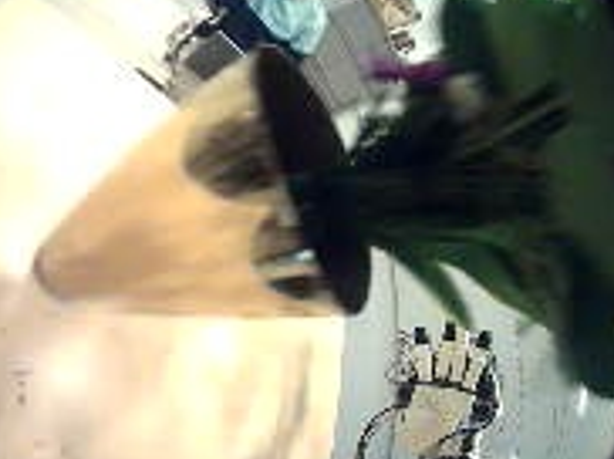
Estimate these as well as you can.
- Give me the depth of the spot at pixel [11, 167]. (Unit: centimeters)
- I'd estimate 12.6 cm.
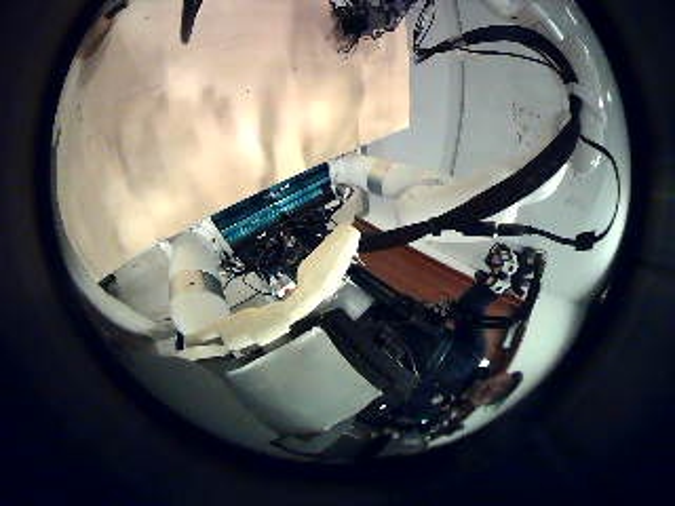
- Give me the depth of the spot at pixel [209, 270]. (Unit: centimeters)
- I'd estimate 17.7 cm.
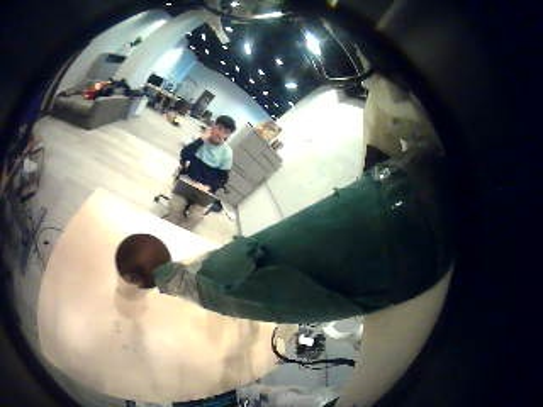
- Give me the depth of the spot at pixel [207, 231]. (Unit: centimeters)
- I'd estimate 179.0 cm.
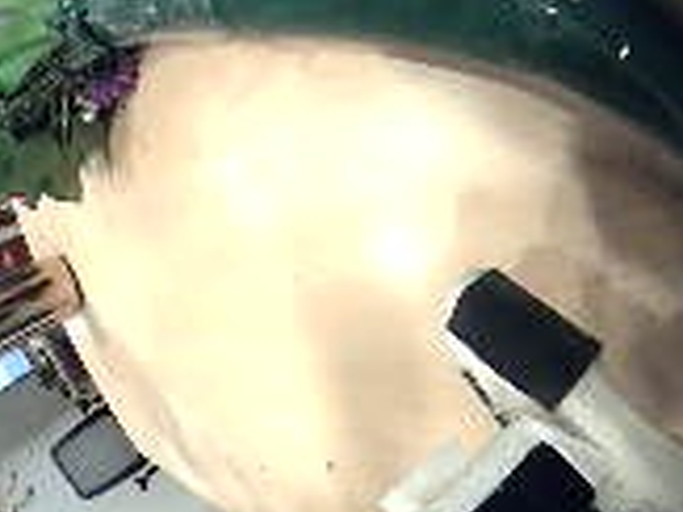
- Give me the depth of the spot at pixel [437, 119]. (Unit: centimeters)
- I'd estimate 10.1 cm.
